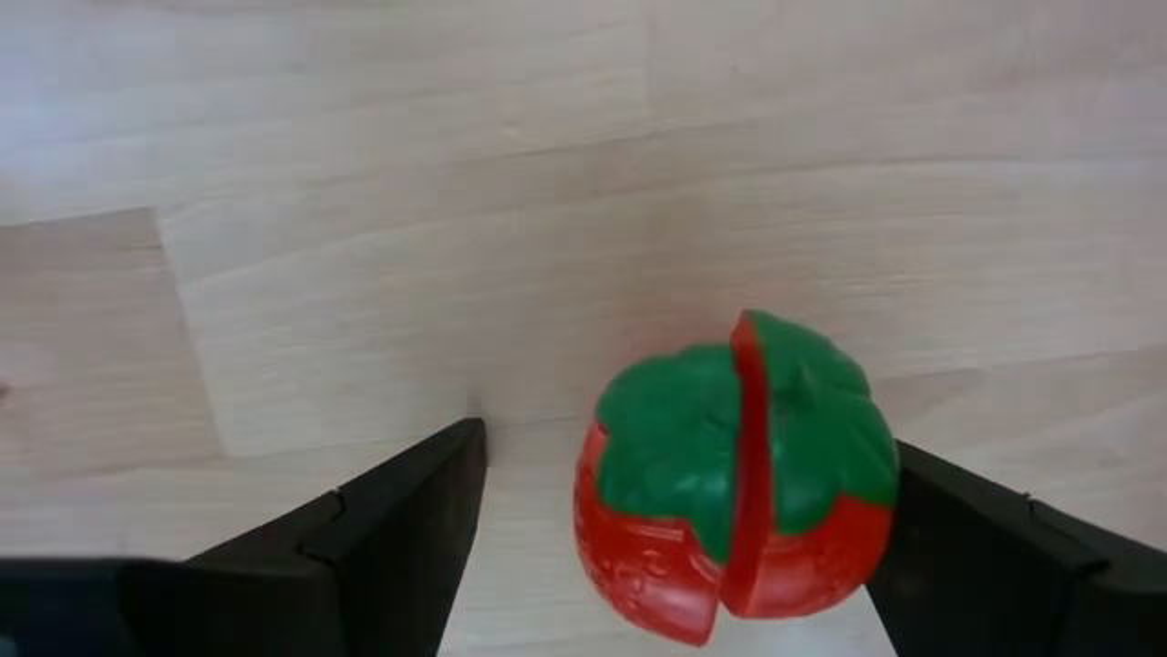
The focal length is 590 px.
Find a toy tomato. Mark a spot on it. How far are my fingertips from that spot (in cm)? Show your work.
Where the fingertips would meet: at (643, 438), depth ≈ 11.0 cm
Toy tomato: at (739, 468), depth ≈ 7.5 cm
Forward = object depth − fingertip depth = 7.5 − 11.0 = -3.5 cm
Right of the fingertips ≈ 0.9 cm
Down from the fingertips ≈ -0.2 cm
Total distance = √(forward² + right² + down²) = √((-3.5)² + 0.9² + (-0.2)²) = 3.6 cm
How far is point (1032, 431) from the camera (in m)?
0.105
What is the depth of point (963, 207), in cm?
9.5
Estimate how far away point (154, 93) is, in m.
0.098
